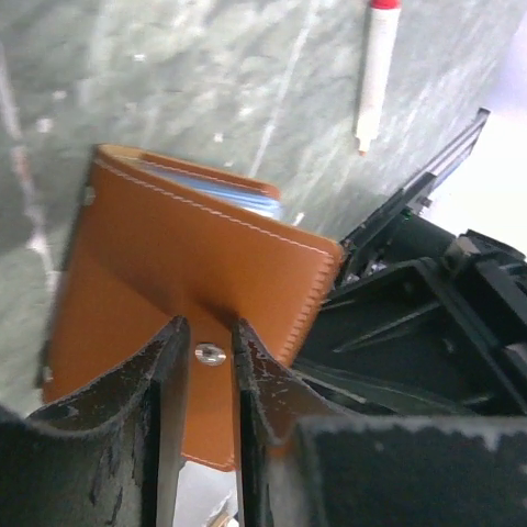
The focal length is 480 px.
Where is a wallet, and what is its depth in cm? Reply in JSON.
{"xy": [183, 249], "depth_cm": 14.6}
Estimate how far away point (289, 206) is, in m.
0.29
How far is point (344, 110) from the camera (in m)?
0.28
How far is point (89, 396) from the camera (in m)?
0.08
